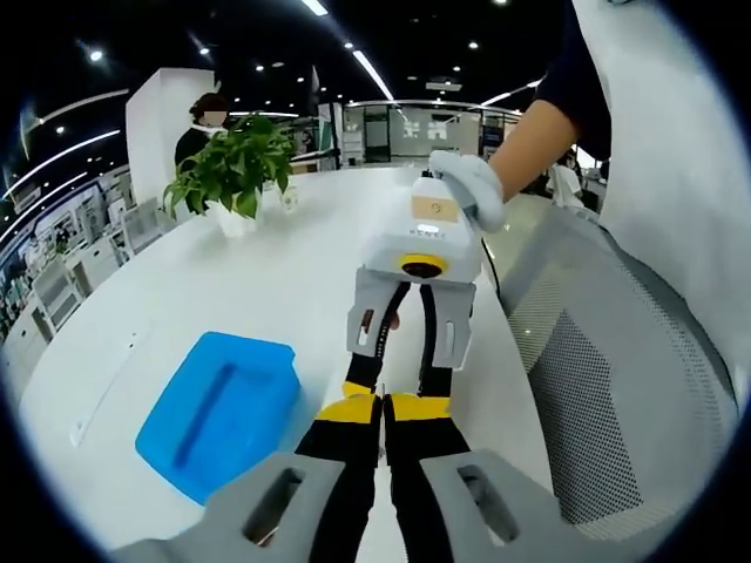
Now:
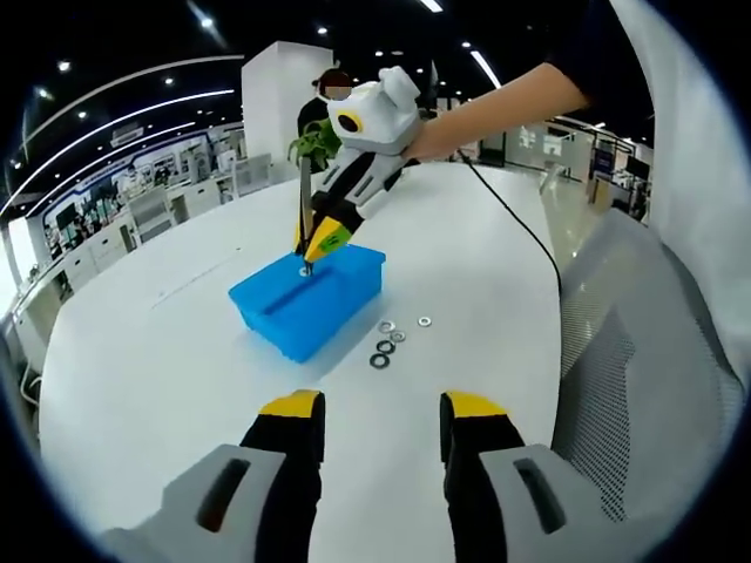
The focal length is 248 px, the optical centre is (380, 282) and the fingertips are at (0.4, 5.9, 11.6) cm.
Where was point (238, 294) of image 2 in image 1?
[146, 442]
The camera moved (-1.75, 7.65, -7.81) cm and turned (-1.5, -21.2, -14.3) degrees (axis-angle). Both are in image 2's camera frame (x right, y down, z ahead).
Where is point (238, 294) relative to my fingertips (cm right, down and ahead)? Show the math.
Match in image 1: (146, 442)
Lens distortion: too large to triangulate
Depth: about 26.1 cm
Right of the camera: about -16.9 cm
Down from the camera: about 1.5 cm
From the fingertips = (right, down, depth) - fingertips = (-16.9, 1.5, 26.1) - (0.4, 5.9, 11.6) = (-17.3, -4.4, 14.5) cm
Would the fingertips close on that exact spot? no
